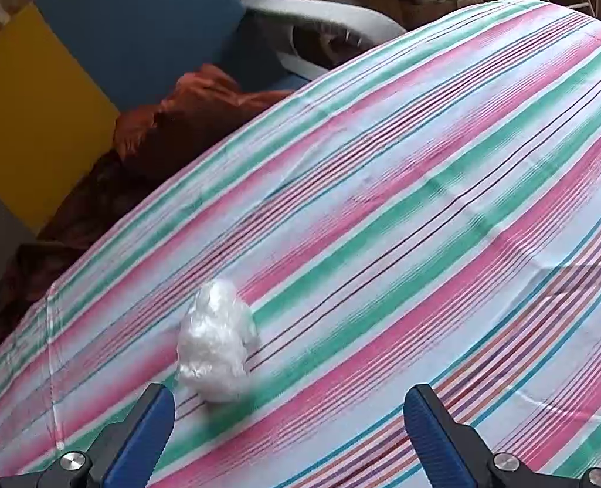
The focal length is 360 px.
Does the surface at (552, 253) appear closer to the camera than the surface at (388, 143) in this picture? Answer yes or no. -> Yes.
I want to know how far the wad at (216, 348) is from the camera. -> Maybe 18.6 cm.
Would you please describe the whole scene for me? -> A white, shiny, crumpled wad rests on a cloth with pink, green, blue and dark red stripes. The two fingers of a gripper reach in from the bottom of the view. Behind the striped cloth are a bunched reddish-orange fabric, yellow and dark blue surfaces, and a curved pale object that looks like a chair arm.
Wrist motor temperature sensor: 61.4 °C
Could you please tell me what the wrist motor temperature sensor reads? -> The wrist motor temperature sensor reads 61.4 °C.
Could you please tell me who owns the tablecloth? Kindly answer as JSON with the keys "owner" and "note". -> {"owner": null, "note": "The photo cannot show who owns the tablecloth."}
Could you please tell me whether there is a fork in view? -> No, there isn't.
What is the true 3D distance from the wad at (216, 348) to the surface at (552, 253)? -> Around 20.0 cm, point to point.
